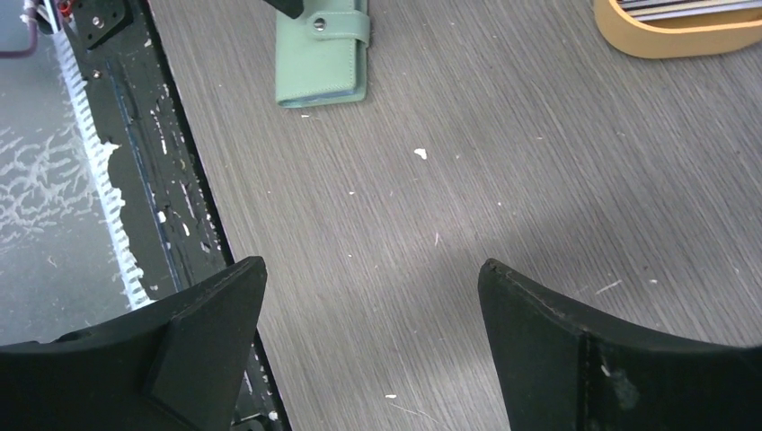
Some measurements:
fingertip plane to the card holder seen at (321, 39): 22 centimetres
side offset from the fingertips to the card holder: 4 centimetres left
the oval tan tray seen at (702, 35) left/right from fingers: 18 centimetres right
